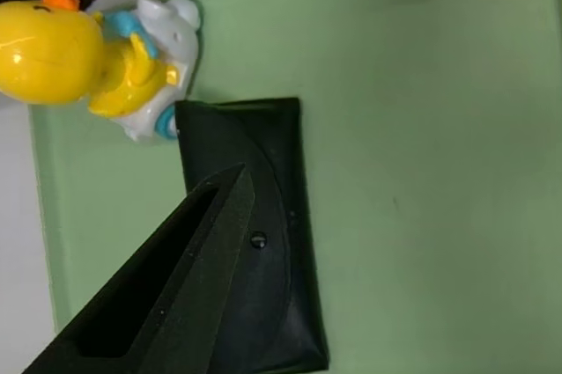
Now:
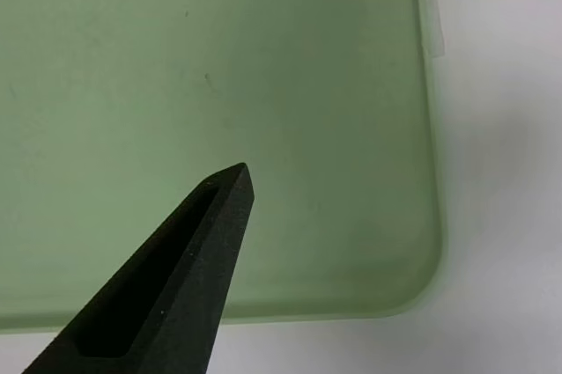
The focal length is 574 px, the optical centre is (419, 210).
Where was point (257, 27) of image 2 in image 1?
[439, 165]
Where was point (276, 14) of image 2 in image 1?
[455, 154]
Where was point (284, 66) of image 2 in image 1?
[462, 197]
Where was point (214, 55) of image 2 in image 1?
[402, 187]
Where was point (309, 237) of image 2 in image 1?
[484, 342]
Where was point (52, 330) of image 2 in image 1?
out of view
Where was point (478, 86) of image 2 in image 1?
out of view
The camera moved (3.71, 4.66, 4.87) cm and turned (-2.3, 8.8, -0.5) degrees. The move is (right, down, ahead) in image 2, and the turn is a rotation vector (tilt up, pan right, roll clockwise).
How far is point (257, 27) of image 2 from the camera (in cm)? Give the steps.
Same point in image 1: (439, 165)
Lens distortion: small
Without the rotation = (439, 165) rotated by (2.3, -8.8, 0.5) degrees = (351, 141)
Disparity in y = 141 - 27 = 114 px
Pixels from centre = 141 - 210 = -69 px
Depth = (focal length · move down - pixels from centre · move ahead) / disparity = (574 · 4.66 - (-69) · 4.87) / 114 = (2674.84 - (-336.03)) / 114 = 3010.87 / 114 = 26.4 cm
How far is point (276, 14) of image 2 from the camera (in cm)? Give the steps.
Same point in image 1: (455, 154)
Lens distortion: small
Without the rotation = (455, 154) rotated by (2.3, -8.8, 0.5) degrees = (367, 130)
Disparity in y = 130 - 14 = 116 px
Pixels from centre = 130 - 210 = -80 px
Depth = (focal length · move down - pixels from centre · move ahead) / disparity = (574 · 4.66 - (-80) · 4.87) / 116 = (2674.84 - (-389.6)) / 116 = 3064.44 / 116 = 26.4 cm
